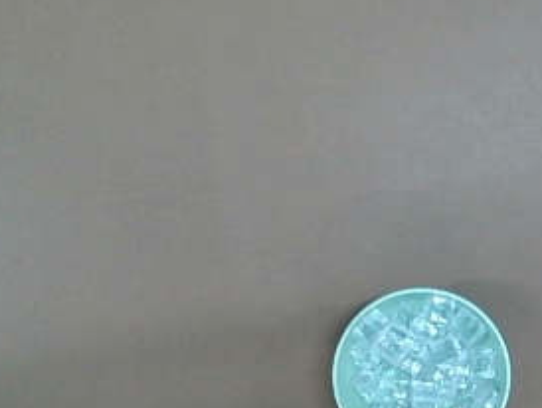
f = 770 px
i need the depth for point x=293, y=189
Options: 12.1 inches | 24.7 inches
24.7 inches
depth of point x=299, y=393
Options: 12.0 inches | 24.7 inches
24.7 inches
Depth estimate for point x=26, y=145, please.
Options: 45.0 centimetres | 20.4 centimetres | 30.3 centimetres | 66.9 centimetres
66.9 centimetres
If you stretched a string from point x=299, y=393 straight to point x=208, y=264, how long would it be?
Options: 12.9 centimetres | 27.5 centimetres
12.9 centimetres
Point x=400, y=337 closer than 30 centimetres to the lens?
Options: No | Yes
No
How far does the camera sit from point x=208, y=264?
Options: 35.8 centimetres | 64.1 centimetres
64.1 centimetres
